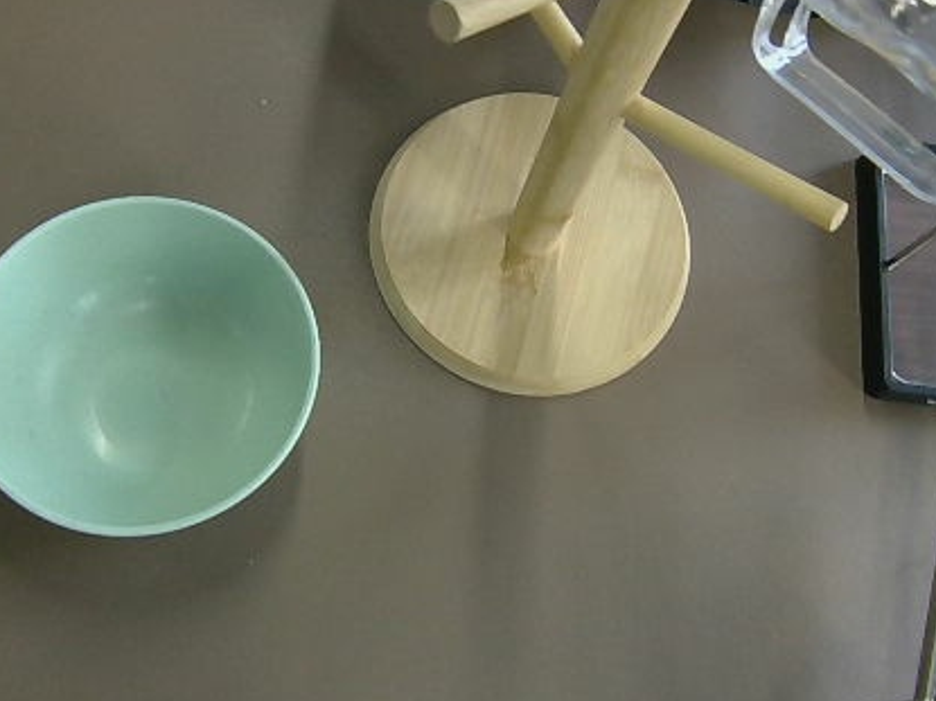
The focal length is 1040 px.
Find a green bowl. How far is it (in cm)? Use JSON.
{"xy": [136, 348], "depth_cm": 43.7}
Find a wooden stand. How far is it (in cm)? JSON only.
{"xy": [526, 224], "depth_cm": 44.6}
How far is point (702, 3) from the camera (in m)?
0.546
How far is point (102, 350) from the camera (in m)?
0.433
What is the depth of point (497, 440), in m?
0.458
